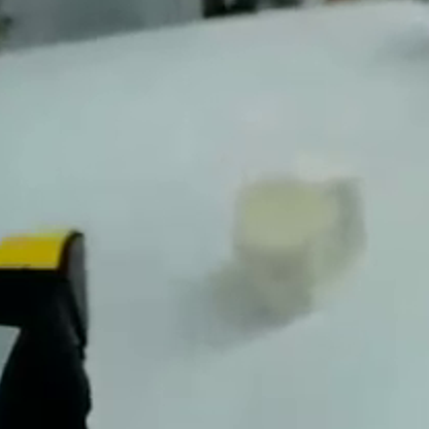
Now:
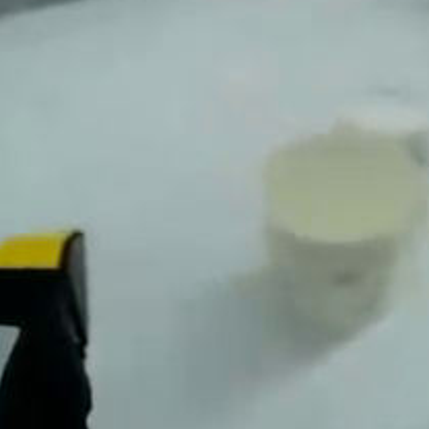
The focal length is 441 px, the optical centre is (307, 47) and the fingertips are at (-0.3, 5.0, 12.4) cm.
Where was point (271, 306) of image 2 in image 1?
[252, 313]
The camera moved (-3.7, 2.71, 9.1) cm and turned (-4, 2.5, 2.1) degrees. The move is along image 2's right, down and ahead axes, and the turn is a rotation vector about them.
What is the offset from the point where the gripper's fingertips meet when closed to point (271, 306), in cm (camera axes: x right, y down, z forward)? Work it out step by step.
In image 1: (252, 313)
Lens distortion: too large to triangulate
Estimated depth ≈ 20.2 cm
Right of the camera ≈ -1.9 cm
Down from the camera ≈ 13.6 cm
From the fingertips = (right, down, depth) − fingertips = (-1.9, 13.6, 20.2) − (-0.3, 5.0, 12.4) = (-1.6, 8.6, 7.8) cm
Between the fingers? no
